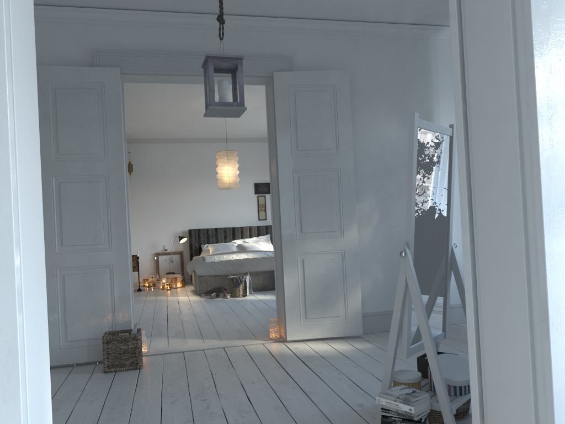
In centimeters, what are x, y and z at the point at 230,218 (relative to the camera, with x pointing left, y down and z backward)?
(103, -4, -981)

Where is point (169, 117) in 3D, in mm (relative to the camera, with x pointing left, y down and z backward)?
(1790, -1635, -7763)

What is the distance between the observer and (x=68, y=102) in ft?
12.6

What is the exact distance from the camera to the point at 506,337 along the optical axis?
1.46m

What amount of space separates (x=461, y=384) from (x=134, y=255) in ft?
24.9

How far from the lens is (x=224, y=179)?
22.6 ft

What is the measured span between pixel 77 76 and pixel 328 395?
3034mm

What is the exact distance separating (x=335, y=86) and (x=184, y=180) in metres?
5.85

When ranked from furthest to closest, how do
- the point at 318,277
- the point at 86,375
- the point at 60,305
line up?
the point at 318,277, the point at 60,305, the point at 86,375

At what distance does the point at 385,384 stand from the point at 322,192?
2.20 metres

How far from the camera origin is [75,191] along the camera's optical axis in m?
3.84

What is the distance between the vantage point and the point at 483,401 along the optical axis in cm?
162

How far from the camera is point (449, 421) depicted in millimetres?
2118

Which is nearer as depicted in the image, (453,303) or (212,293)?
(453,303)

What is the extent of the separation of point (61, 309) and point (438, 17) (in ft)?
13.3

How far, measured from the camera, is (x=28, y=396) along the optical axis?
1076 millimetres

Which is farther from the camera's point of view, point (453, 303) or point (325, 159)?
point (453, 303)

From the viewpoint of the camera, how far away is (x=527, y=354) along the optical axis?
138 centimetres

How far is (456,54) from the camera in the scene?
1.64m

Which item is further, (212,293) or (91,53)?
(212,293)

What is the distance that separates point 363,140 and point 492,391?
10.6 ft

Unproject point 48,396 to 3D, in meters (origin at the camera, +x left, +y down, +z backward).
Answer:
(0.59, 0.44, -1.24)

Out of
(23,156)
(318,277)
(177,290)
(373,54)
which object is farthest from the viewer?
(177,290)
